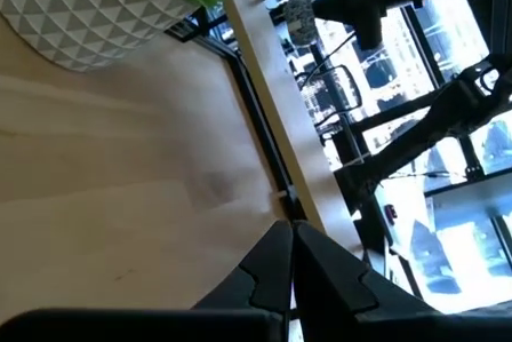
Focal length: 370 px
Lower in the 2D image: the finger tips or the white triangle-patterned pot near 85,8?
The finger tips are lower in the 2D image.

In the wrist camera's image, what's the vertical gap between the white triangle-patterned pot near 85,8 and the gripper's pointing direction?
Move 3.0 inches up.

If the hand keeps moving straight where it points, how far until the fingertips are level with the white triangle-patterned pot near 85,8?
8.0 inches ahead.

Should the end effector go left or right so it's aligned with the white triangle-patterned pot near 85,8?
Left, I think.

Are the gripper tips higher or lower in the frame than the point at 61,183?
The gripper tips are lower in the frame.

